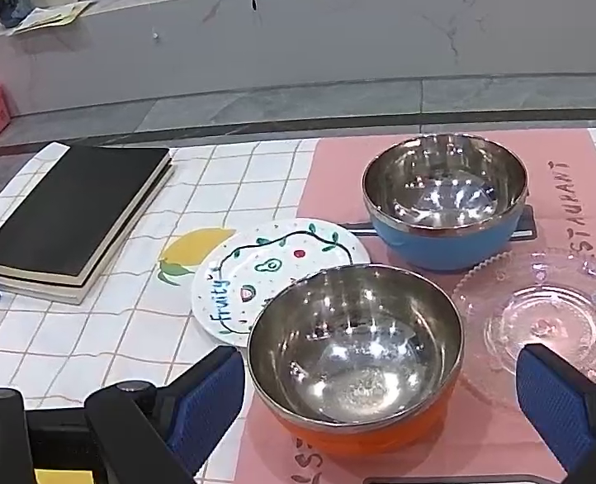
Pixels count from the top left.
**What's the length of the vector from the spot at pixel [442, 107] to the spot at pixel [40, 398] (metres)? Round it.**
1.28 metres.

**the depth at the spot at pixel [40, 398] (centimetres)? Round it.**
45 centimetres.

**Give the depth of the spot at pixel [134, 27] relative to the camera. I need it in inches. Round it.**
66 inches.

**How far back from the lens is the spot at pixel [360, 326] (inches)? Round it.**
16 inches.

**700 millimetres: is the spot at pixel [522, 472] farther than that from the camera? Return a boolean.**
False

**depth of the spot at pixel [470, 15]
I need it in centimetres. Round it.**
148 centimetres.

